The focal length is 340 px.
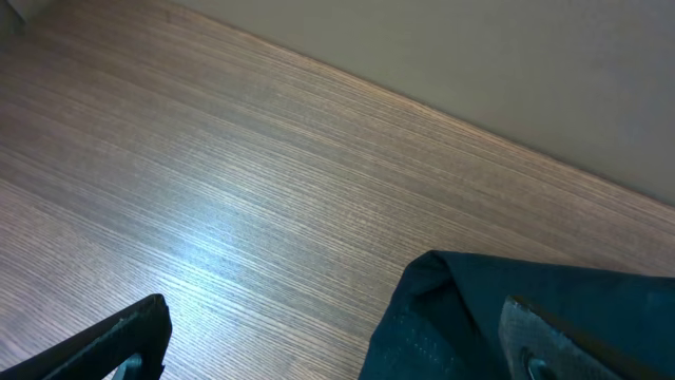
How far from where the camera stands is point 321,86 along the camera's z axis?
383mm

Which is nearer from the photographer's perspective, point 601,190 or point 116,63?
point 601,190

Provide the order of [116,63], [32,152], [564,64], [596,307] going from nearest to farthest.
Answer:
[596,307], [564,64], [32,152], [116,63]

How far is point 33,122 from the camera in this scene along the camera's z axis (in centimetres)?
34.9

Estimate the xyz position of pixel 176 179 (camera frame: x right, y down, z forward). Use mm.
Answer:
(-154, -10, 326)

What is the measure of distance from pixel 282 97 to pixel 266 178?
3.98 inches

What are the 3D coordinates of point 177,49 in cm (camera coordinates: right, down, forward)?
(-18.9, -16.7, 40.0)

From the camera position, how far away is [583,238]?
316 millimetres

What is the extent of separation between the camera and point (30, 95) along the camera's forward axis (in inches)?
14.30

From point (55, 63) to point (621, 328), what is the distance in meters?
0.591

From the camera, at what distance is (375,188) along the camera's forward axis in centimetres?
33.0

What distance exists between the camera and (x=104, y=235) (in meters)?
0.300

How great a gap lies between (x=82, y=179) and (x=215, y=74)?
0.172 metres

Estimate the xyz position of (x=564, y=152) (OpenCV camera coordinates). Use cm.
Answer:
(22.9, -3.8, 34.2)

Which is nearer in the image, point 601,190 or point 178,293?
point 178,293

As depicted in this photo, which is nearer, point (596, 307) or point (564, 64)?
point (596, 307)

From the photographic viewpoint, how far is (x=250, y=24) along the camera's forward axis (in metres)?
0.405

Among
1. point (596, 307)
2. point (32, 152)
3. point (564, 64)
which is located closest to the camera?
point (596, 307)

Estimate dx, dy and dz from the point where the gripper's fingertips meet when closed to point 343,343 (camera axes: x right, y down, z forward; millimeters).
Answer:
(5, 87, 174)

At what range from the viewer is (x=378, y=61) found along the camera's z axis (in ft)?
1.179

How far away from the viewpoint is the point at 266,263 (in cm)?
29.5

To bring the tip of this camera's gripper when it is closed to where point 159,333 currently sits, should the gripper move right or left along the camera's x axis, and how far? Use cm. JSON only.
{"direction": "left", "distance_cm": 4.6}

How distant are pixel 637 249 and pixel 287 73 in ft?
1.288

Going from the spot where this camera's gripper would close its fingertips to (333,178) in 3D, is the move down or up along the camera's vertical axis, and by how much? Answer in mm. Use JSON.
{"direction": "up", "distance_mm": 45}

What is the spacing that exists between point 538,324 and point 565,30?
0.249m

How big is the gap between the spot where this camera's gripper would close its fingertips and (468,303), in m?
0.169

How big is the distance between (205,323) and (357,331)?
0.122 metres
